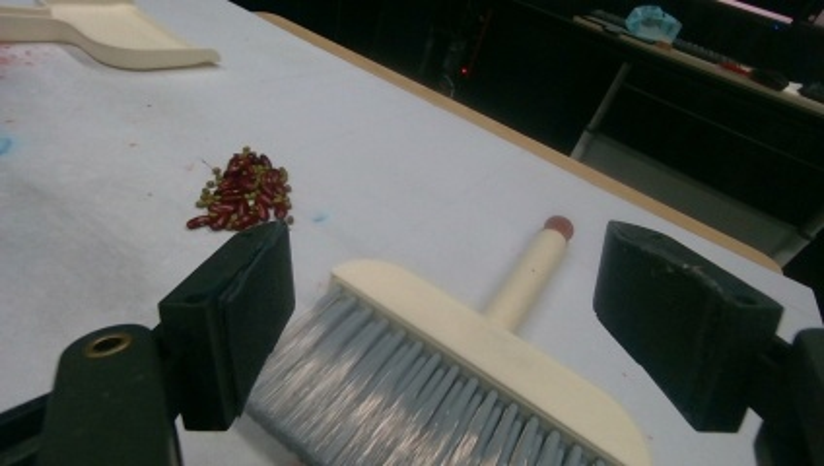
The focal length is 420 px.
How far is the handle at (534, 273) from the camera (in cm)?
26.7
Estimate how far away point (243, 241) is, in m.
0.09
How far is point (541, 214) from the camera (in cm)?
36.2
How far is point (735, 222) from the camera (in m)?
1.48
